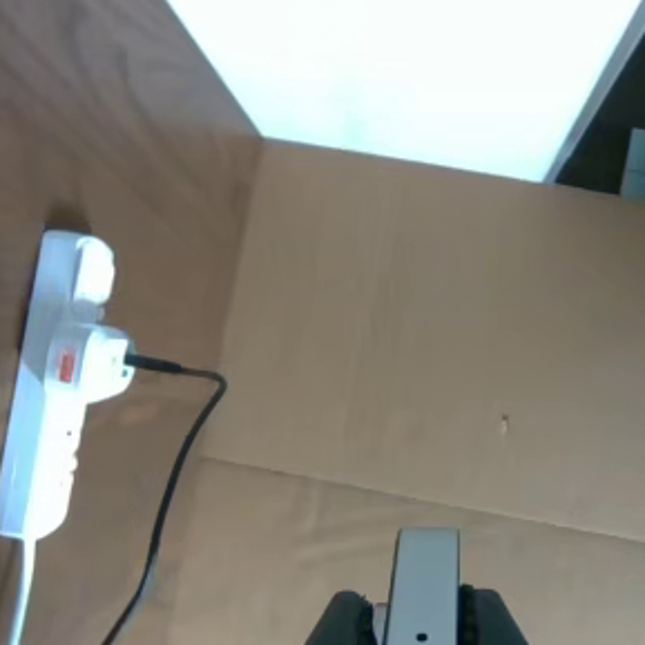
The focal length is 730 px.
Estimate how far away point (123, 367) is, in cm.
49.2
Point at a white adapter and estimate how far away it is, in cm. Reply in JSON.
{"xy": [72, 371], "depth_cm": 45.6}
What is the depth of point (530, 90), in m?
0.635
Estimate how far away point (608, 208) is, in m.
0.880
